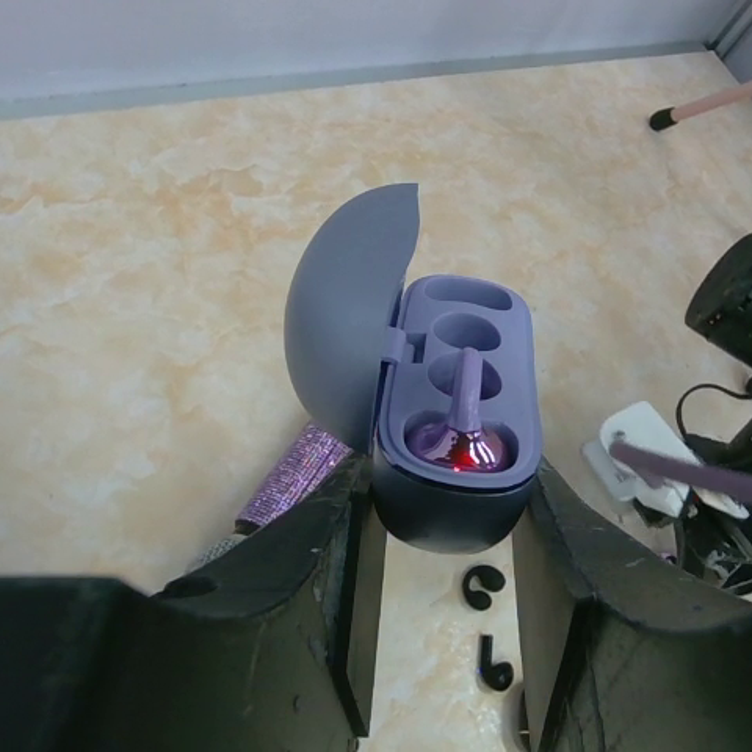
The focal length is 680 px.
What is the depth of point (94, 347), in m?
0.391
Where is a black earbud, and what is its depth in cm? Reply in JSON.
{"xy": [497, 672], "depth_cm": 38.2}
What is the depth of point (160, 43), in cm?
48.3
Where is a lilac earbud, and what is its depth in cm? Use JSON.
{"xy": [451, 442], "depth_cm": 10.7}
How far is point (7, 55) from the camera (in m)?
0.433
